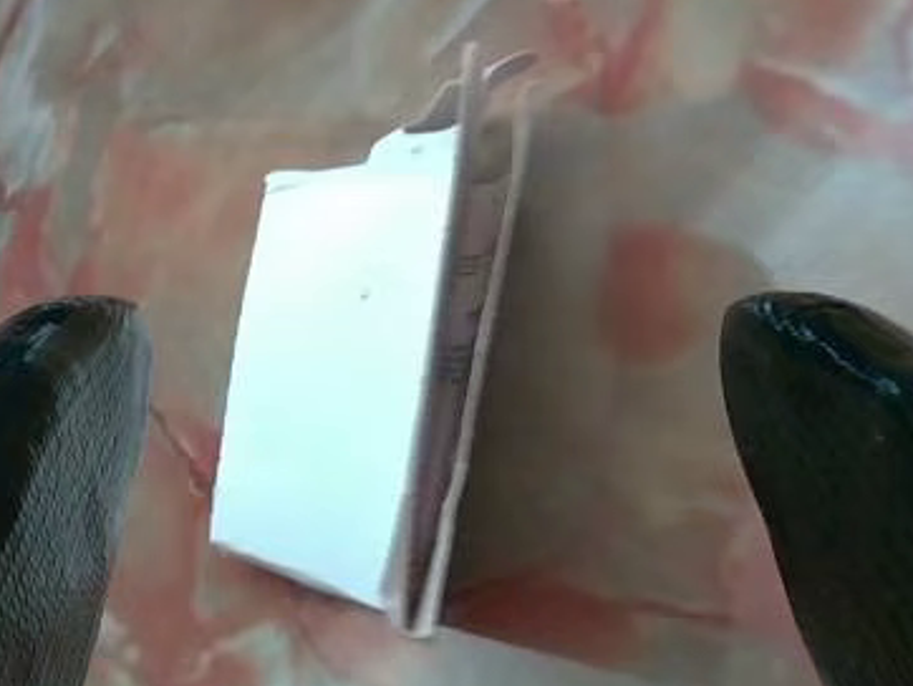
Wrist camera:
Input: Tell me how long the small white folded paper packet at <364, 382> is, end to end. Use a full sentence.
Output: Lengthwise, the small white folded paper packet at <364, 382> comes in at around 9 centimetres.
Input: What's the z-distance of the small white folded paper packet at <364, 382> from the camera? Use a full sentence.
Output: From the viewpoint of this photo, the small white folded paper packet at <364, 382> is 19 centimetres away.
